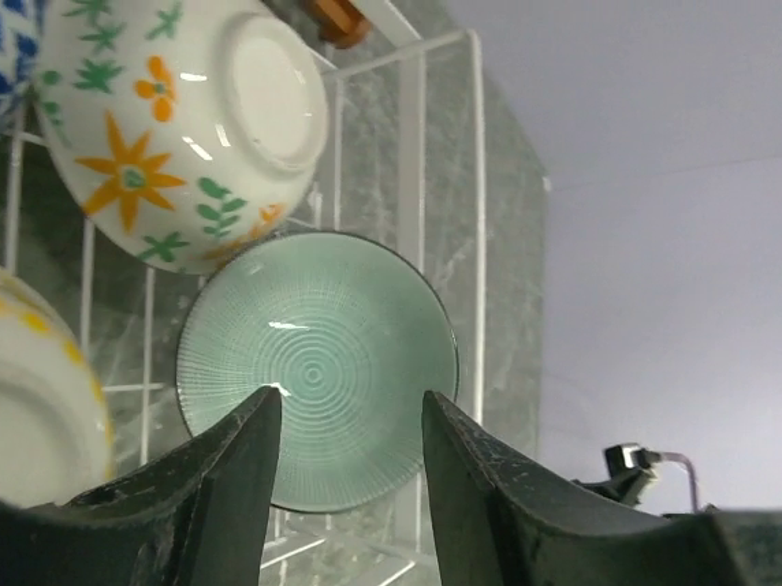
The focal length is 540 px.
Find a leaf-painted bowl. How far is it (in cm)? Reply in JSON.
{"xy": [182, 108], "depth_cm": 17.2}
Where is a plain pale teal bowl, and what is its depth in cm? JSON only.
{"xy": [324, 317], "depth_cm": 21.8}
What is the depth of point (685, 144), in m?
0.77
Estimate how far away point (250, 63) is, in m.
0.18
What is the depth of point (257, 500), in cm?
11.9
